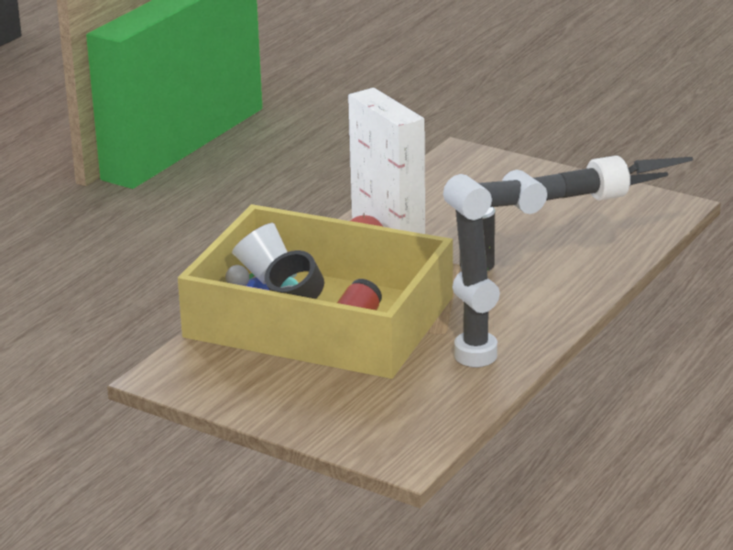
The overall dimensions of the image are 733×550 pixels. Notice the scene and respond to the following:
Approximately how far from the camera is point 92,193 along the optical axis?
5.648 m

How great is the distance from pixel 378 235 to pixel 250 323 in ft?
1.040

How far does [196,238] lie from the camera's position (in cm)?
538.9

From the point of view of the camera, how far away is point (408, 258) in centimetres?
354.0

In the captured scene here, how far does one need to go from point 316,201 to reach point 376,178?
1893mm

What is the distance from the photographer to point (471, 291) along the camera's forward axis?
3274mm

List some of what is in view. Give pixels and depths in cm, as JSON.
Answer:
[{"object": "cup", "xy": [259, 249], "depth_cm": 344.5}]

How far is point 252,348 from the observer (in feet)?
11.163

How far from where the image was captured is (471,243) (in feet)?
10.612

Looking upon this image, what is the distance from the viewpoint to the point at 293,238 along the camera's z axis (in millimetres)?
3618

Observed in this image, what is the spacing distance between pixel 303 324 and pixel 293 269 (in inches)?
4.90

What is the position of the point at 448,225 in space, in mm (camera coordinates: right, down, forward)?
(160, -96, 3804)

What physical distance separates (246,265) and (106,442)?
1.182 metres

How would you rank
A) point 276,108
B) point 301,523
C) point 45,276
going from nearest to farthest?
point 301,523 → point 45,276 → point 276,108

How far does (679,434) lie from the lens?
14.736 feet

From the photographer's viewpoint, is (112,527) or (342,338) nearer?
(342,338)

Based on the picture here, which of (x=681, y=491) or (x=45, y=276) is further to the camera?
(x=45, y=276)

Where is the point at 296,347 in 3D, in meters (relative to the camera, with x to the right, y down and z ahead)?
(-0.121, 0.126, 3.364)
